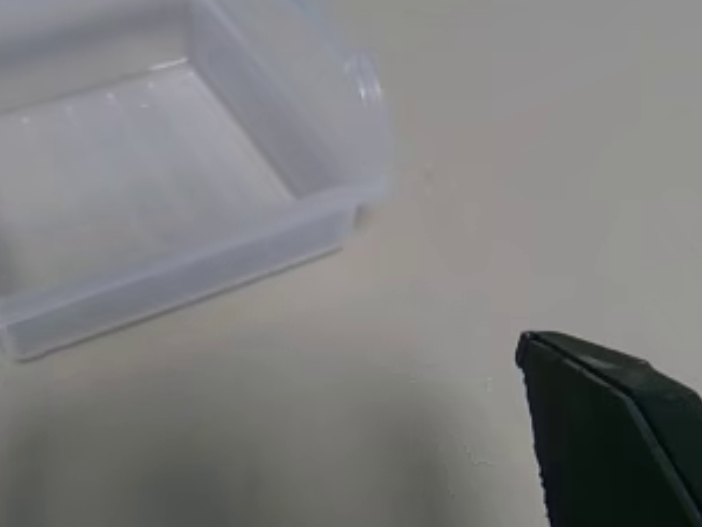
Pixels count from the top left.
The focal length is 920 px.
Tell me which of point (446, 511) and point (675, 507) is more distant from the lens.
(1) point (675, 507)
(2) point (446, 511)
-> 2
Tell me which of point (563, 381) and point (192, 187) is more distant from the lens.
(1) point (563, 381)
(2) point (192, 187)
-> 2
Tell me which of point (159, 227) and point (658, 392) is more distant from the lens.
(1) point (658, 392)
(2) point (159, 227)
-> 2
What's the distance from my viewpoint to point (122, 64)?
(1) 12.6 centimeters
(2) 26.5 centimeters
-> 2
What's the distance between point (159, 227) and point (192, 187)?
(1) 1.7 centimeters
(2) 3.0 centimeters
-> 1
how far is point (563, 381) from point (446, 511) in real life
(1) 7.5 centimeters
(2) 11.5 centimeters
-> 1
